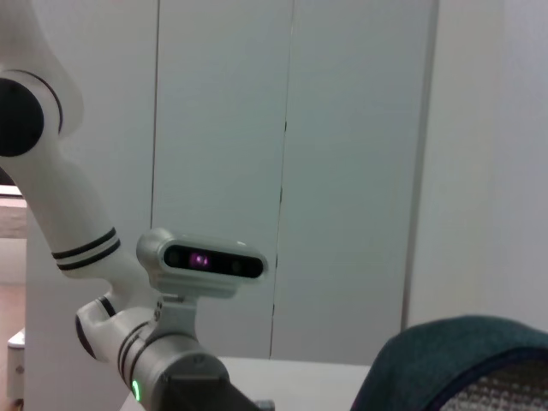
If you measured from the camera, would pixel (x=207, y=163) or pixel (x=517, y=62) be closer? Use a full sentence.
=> Between pixel (x=517, y=62) and pixel (x=207, y=163), the nearer to the camera turns out to be pixel (x=517, y=62).
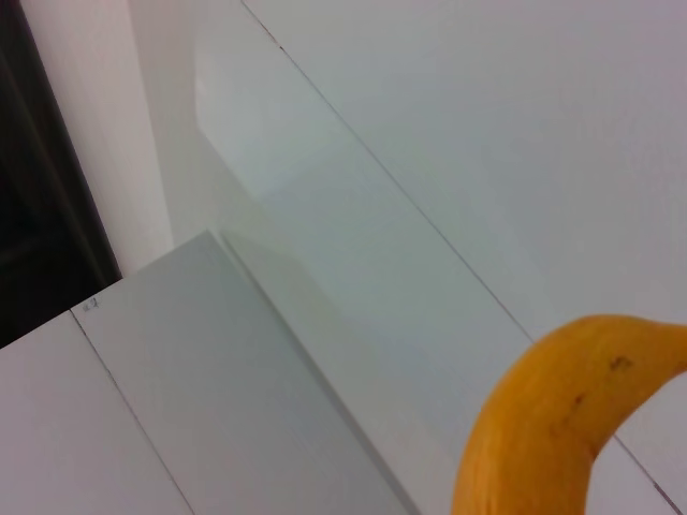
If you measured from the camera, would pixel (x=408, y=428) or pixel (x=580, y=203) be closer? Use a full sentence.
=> Between pixel (x=580, y=203) and pixel (x=408, y=428), the nearer to the camera turns out to be pixel (x=580, y=203).
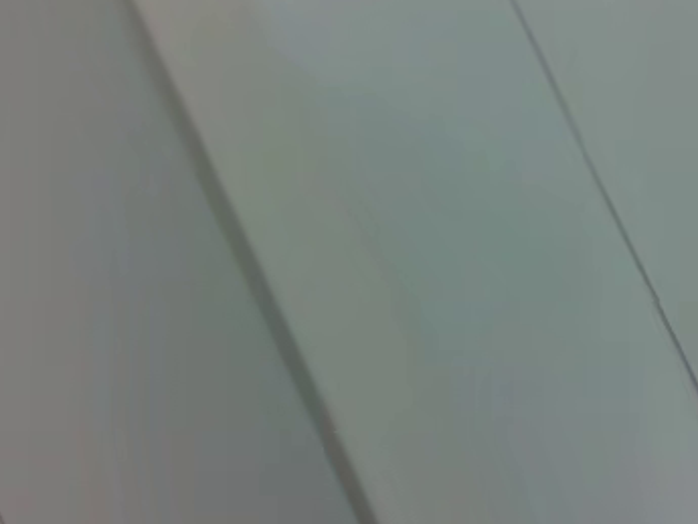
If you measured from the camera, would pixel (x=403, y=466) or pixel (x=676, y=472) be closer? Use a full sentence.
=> Between pixel (x=676, y=472) and pixel (x=403, y=466), the nearer to the camera turns out to be pixel (x=676, y=472).
